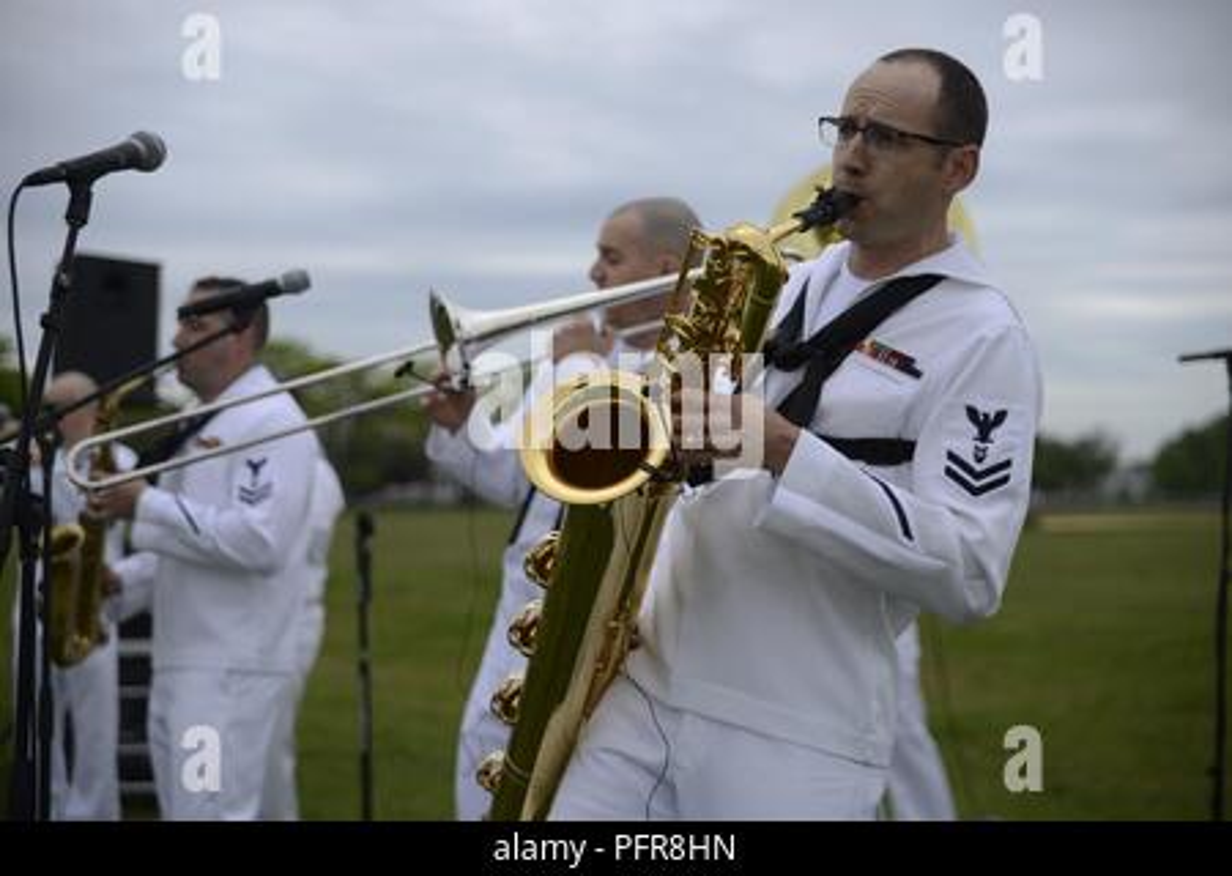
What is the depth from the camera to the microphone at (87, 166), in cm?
423.0
